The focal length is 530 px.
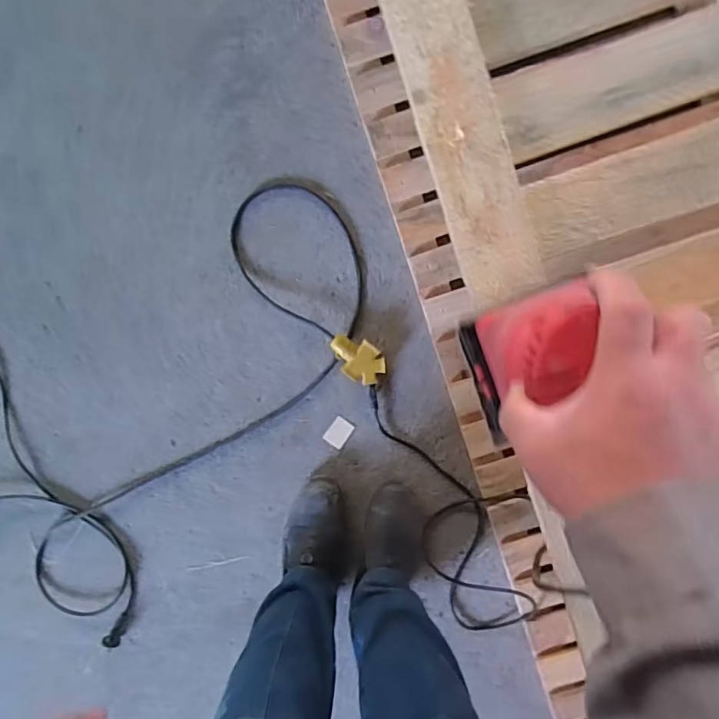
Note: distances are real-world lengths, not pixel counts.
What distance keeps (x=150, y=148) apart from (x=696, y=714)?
1.06 meters

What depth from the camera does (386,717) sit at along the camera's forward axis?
0.69m

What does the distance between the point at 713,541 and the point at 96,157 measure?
109.3 cm

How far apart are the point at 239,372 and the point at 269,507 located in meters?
0.27

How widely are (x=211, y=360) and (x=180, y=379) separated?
70 mm

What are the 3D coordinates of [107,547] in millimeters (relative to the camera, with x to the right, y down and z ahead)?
(-496, 369, 1050)

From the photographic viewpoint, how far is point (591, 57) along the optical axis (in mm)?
410

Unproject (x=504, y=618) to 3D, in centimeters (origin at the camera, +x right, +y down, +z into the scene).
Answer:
(27.6, 49.4, 101.7)

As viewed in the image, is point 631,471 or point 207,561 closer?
point 631,471

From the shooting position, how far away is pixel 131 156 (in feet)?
3.21

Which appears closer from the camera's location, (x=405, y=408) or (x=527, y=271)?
(x=527, y=271)

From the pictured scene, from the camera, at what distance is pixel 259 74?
0.94 m

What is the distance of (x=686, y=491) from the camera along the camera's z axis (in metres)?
0.26

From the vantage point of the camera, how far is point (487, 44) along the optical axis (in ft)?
1.35

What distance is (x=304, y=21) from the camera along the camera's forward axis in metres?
0.93

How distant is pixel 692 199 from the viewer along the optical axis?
41.3 centimetres

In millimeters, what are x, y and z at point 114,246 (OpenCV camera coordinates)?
(-464, -215, 1012)

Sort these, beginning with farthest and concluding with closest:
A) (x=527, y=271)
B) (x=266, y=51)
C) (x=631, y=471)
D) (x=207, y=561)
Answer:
(x=207, y=561)
(x=266, y=51)
(x=527, y=271)
(x=631, y=471)

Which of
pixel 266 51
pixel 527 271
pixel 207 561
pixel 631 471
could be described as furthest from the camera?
pixel 207 561

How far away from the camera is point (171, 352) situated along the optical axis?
100.0cm

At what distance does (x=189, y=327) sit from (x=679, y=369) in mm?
871

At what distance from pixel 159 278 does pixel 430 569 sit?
2.466 ft
